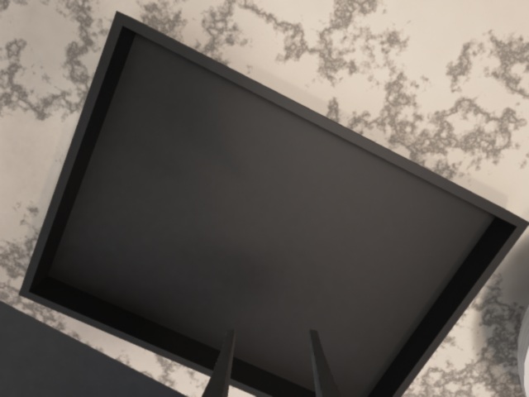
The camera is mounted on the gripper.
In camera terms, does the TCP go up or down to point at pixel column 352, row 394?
Camera frame says down.

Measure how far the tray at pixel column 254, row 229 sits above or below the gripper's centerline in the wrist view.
I'd say 0.7 cm up.

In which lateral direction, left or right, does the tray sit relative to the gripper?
Left!

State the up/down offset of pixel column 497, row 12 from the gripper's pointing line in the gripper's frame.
Nudge it 14.8 cm up.

